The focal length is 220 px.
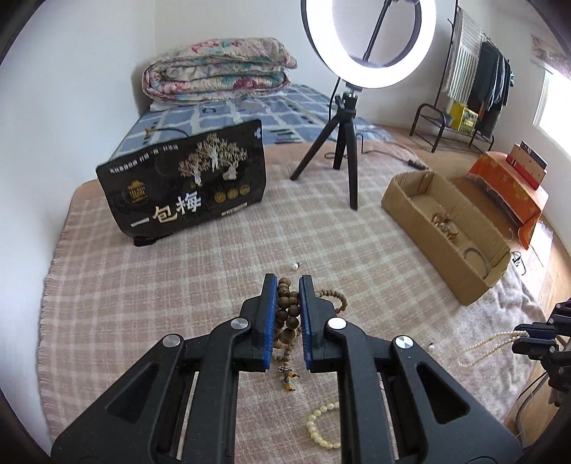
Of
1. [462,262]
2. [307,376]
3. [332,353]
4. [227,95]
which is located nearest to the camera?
[332,353]

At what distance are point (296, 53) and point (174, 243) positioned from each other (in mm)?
1567

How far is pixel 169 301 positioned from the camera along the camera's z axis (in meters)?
0.233

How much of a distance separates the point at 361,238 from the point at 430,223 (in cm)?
11.4

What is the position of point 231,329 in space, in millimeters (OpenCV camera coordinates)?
(-21, 39, 75)

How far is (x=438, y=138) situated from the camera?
4.756 ft

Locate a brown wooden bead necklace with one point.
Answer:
(288, 309)

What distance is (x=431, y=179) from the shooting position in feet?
1.357

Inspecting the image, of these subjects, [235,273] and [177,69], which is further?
[177,69]

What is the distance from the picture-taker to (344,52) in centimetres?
21.7

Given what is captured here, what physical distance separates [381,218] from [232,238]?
10.19 inches

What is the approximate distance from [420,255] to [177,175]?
390 millimetres

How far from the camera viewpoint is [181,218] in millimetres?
297

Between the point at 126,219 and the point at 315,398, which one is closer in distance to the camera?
the point at 315,398

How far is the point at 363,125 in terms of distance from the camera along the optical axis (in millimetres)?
782

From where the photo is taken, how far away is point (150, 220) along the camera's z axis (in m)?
0.267

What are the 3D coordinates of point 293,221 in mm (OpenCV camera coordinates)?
(12, -6, 350)

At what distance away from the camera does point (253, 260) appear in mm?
291
